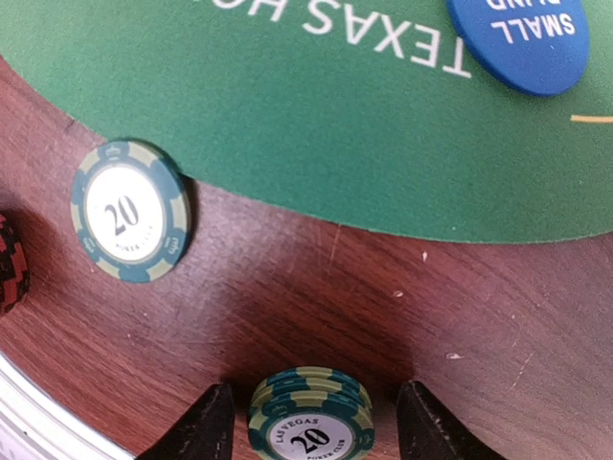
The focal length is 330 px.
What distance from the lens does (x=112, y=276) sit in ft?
0.280

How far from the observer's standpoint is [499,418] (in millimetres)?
96

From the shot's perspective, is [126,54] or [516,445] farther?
[516,445]

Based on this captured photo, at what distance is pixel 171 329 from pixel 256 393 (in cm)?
3.2

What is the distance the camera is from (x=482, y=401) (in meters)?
0.093

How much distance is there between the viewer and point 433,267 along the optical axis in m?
0.082

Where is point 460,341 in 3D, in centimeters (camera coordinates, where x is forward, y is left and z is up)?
(8.7, -4.5, -3.4)

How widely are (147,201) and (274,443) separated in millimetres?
79

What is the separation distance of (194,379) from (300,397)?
0.036 meters

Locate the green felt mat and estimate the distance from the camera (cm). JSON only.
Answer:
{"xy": [287, 115], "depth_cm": 7.2}

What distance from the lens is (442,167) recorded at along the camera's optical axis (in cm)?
7.4

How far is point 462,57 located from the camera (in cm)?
6.7

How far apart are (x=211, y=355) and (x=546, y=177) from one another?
0.110m

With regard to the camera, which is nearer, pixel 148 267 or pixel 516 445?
pixel 148 267

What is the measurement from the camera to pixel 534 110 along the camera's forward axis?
6.9 centimetres

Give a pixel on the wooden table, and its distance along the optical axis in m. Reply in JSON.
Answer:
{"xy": [480, 316], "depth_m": 0.085}

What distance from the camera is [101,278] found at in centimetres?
8.5

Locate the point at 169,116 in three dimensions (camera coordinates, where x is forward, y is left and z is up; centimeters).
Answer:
(7.3, 3.5, 2.8)
